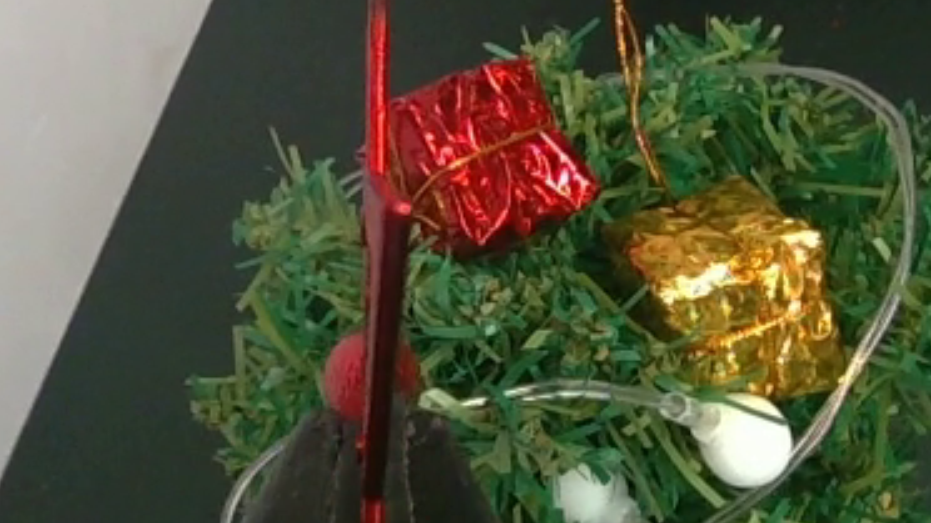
Query: If you need the shorter item, which of the gold foil box near (729, 266) or the white bead near (747, 446) should you not choose?
Result: The gold foil box.
Query: Which of the white bead near (747, 446) or the gold foil box near (729, 266) could be photographed in full against the smaller backdrop?
Result: The white bead.
Query: Laying a cloth over one half of the frame, left or right, which half leaves the white bead near (747, 446) covered?
Result: Right.
